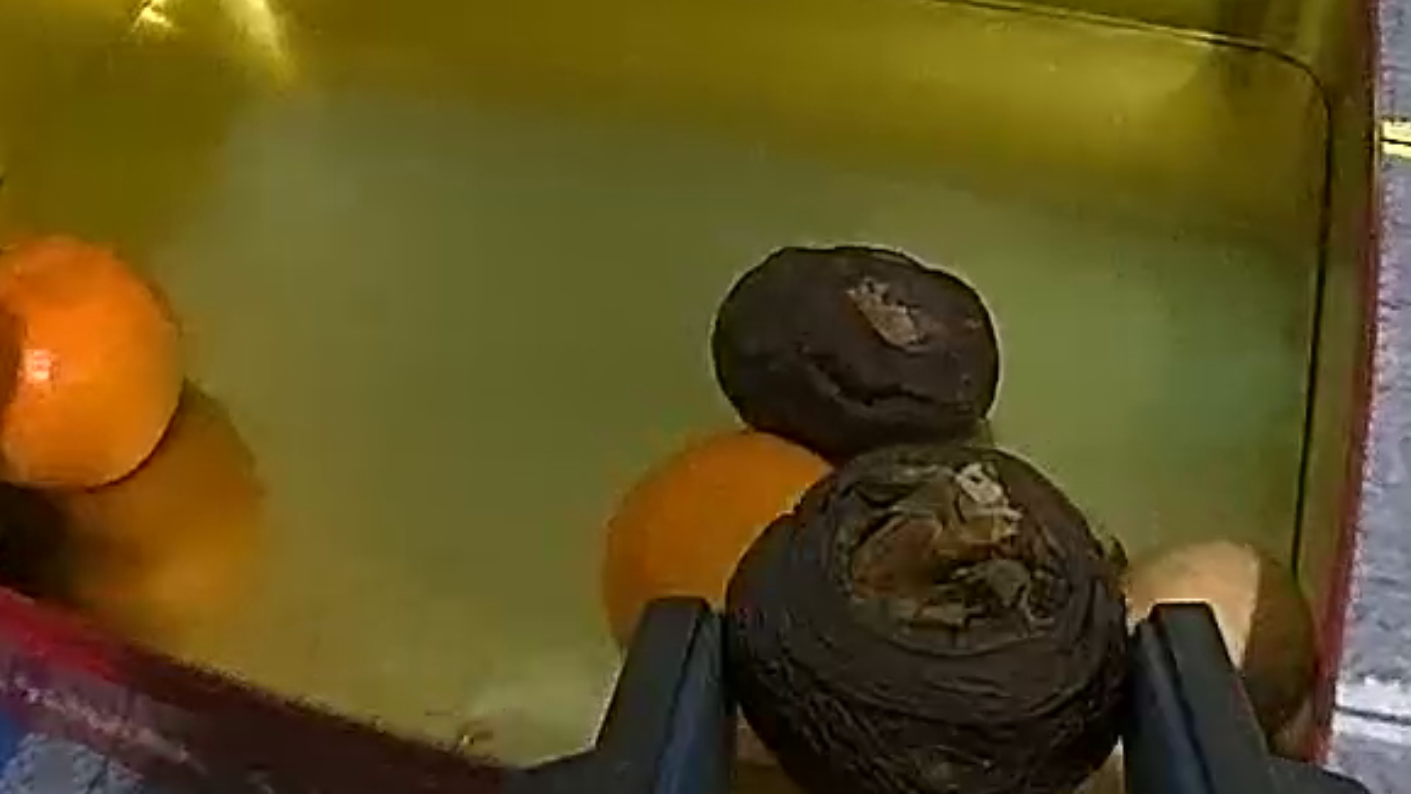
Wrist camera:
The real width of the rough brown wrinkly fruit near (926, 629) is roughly 1.2 inches.
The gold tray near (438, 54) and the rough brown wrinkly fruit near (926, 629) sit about 7.6 inches from each other.
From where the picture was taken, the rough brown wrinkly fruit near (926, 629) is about 4.4 inches away.
